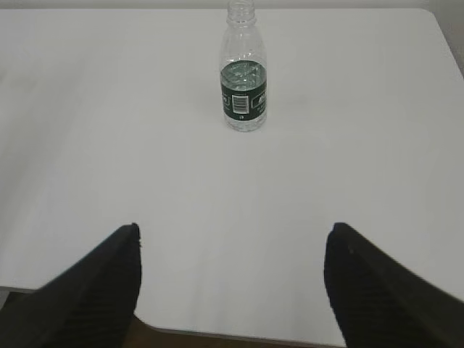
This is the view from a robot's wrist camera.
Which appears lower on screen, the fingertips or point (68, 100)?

the fingertips

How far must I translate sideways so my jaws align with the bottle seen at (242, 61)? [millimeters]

right: 21 millimeters

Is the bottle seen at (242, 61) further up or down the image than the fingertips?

up

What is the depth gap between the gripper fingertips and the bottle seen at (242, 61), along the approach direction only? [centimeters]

33.2 centimeters

